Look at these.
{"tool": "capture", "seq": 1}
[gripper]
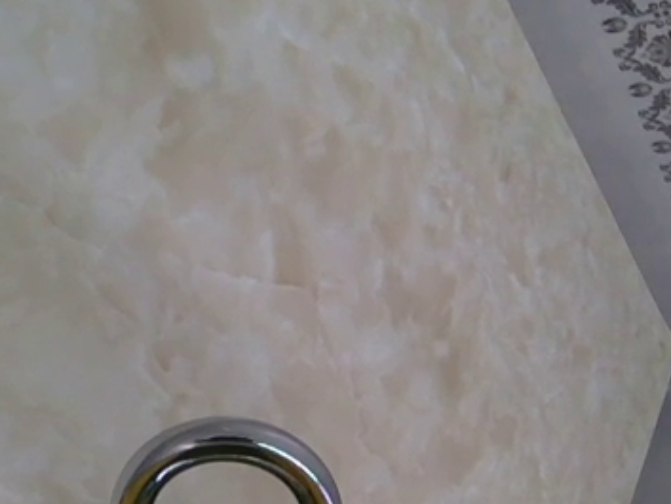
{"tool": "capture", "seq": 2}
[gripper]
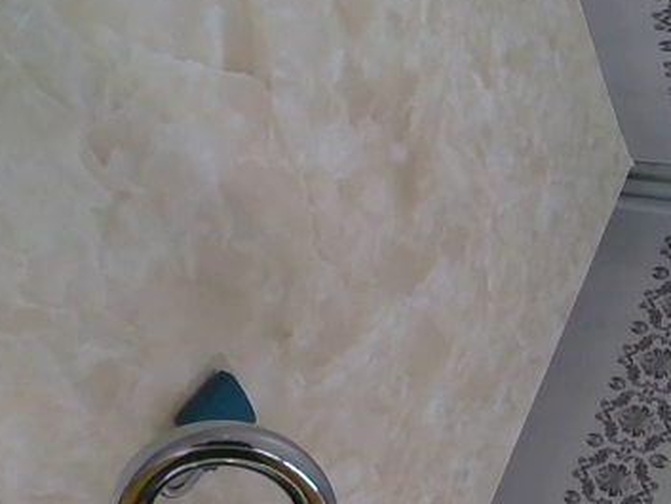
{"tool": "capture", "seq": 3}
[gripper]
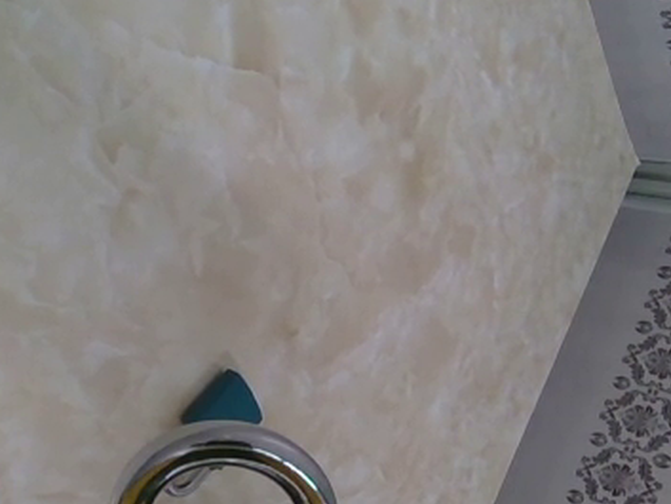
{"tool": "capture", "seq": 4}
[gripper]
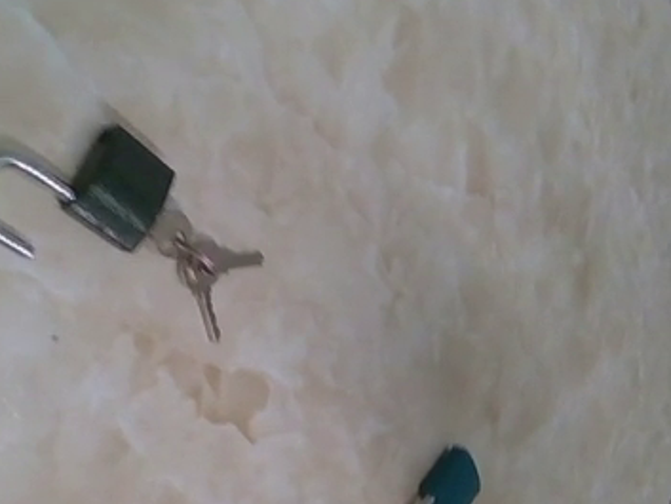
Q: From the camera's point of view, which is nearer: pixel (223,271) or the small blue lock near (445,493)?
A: Pixel (223,271)
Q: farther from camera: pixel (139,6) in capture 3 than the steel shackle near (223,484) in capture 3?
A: No
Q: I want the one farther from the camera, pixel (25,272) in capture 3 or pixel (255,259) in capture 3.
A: Pixel (255,259) in capture 3
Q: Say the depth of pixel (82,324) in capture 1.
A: About 11.1in
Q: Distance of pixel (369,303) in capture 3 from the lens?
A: About 17.8in
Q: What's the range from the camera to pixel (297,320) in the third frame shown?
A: About 15.7in
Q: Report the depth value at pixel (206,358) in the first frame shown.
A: About 13.0in
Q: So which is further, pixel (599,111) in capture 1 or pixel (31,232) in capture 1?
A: Pixel (599,111) in capture 1
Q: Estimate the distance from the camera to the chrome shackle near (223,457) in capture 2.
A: About 3.2in
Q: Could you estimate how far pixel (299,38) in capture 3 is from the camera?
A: About 14.2in
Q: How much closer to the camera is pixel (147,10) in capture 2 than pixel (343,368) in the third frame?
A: 6.0in
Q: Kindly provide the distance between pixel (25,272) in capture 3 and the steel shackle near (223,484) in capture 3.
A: About 6.7in
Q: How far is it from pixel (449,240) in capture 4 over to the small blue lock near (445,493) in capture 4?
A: About 5.3in
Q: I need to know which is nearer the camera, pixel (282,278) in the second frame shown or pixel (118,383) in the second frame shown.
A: Pixel (118,383) in the second frame shown
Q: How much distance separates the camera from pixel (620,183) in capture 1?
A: About 25.3in
